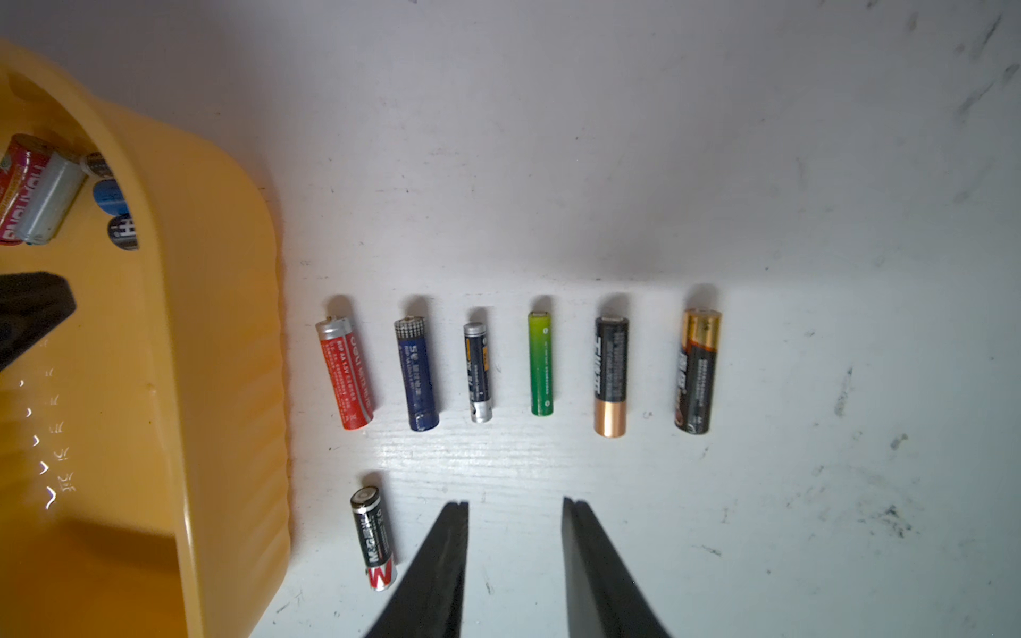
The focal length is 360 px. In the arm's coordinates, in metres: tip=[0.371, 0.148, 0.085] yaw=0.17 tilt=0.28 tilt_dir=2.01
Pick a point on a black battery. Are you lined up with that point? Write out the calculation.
Black battery: at (374, 544)
Where the gripper would land: (523, 403)
Error right in the picture ~ -0.071 m
Error up in the picture ~ -0.067 m
Picture right, in the arm's axes = (cos(yaw), sin(yaw)) = (cos(0.17), sin(0.17)) = (0.986, 0.169)
Picture up, in the arm's axes = (-sin(yaw), cos(yaw)) = (-0.169, 0.986)
Move = error right * picture right + error up * picture up = -0.071 * (0.986, 0.169) + (-0.067) * (-0.169, 0.986) = (-0.059, -0.078) m
Target = tip + move = (0.371, 0.148) + (-0.059, -0.078) = (0.312, 0.070) m
Distance to move = sqrt((-0.059)**2 + (-0.078)**2) = 0.098 m
Lined up (within 0.02 m)? 0.098 >= 0.02, so no
